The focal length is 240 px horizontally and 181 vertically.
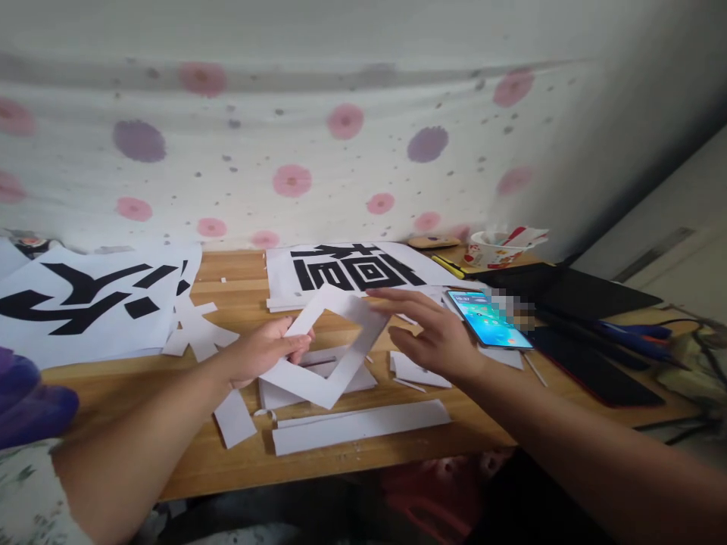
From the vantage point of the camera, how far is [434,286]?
54.7 cm

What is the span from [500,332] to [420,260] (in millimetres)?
273

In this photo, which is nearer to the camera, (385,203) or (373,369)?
(373,369)

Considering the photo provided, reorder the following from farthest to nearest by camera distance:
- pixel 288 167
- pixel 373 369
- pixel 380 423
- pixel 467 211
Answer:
1. pixel 467 211
2. pixel 288 167
3. pixel 373 369
4. pixel 380 423

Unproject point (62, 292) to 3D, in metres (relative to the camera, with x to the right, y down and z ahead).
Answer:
(-0.564, 0.052, 0.323)

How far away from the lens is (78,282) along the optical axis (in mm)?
361

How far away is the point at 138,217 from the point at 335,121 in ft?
1.701

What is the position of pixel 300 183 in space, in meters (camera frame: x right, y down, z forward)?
(-0.149, -0.280, 0.547)

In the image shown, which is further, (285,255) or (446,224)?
(446,224)

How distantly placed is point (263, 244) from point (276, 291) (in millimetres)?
249

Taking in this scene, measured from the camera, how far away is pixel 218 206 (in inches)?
19.99

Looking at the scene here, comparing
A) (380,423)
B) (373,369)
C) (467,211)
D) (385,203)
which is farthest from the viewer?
(467,211)

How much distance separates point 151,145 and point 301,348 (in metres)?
0.562

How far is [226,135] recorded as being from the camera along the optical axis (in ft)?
1.379

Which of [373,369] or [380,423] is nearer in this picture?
[380,423]

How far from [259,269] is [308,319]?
0.327 meters

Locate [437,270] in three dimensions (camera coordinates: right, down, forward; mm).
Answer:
(159, -5, 613)

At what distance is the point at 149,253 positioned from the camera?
1.660 feet

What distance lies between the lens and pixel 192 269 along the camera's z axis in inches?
19.09

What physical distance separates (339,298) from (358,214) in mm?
450

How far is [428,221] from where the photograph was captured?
770mm

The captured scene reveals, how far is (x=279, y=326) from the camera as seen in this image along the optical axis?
9.98 inches

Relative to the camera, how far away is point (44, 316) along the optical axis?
28.1 centimetres
